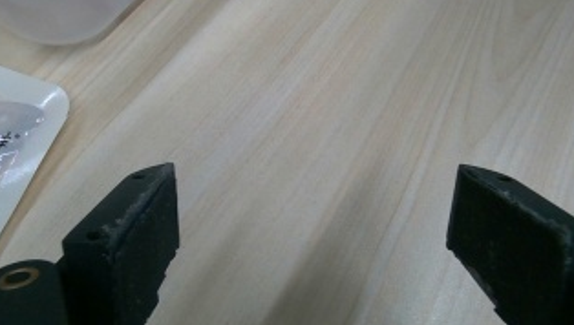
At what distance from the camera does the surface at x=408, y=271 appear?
about 13 centimeters
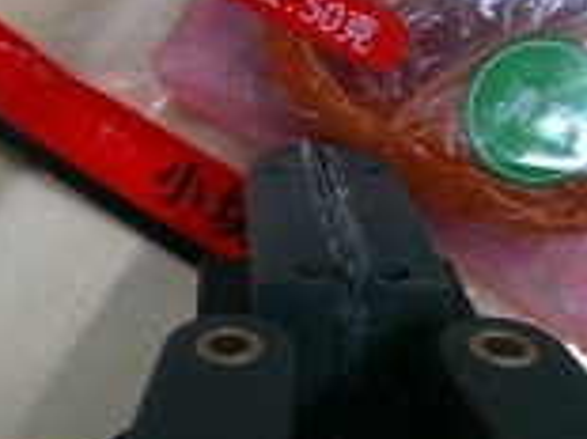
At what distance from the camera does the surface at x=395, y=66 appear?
about 11 centimeters
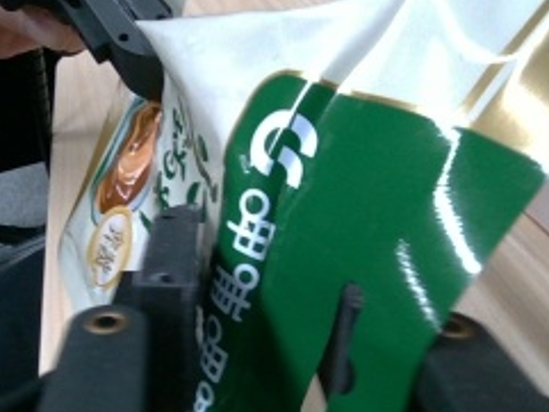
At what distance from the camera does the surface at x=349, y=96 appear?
about 8 centimeters
